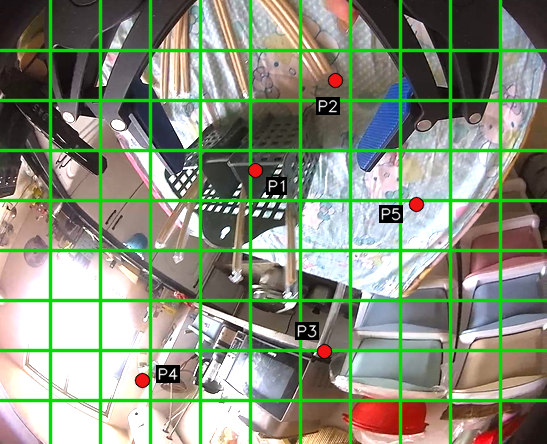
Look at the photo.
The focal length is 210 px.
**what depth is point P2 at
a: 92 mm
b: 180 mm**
b

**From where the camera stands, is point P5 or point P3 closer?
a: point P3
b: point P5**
b

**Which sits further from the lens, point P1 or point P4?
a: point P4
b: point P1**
a

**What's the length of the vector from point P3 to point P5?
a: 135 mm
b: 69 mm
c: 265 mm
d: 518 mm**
d

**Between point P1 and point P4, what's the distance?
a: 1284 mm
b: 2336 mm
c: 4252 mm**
b

